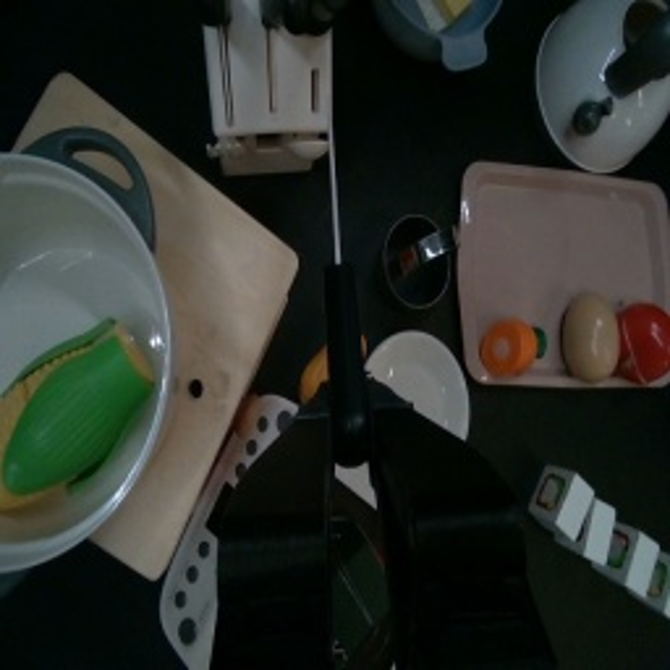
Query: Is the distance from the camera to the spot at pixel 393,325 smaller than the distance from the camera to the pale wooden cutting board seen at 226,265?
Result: No.
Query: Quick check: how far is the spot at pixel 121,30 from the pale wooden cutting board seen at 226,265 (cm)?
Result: About 22.4 centimeters.
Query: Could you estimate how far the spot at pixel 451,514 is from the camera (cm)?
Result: About 7.3 centimeters.
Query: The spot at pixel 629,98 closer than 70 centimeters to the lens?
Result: Yes.
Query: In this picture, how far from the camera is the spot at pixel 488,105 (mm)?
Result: About 382 millimeters.
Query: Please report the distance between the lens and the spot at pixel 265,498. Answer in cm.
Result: About 7.9 centimeters.
